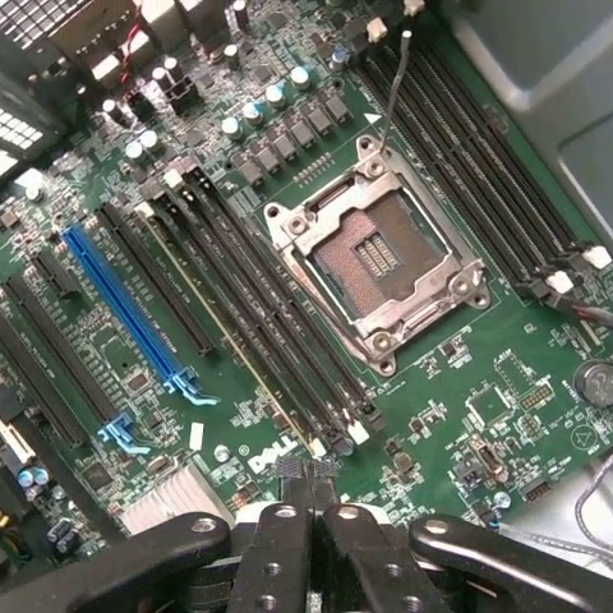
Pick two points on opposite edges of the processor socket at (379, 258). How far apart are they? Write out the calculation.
Real size ≈ 8.2 cm
Opposite edges: (327, 186), (428, 325)
Size in the image = √((428 - 327)² + (325 - 186)²) = 172 px
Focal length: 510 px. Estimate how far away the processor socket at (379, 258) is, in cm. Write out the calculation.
Depth = focal length × real size / size in the image = 510 × 8.2 / 172 = 24.3 cm
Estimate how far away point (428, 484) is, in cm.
25.0
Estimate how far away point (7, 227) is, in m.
0.260
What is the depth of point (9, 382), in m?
0.262
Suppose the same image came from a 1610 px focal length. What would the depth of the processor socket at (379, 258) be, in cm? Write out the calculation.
Depth = focal length × real size / size in the image = 1610 × 8.2 / 172 = 76.8 cm
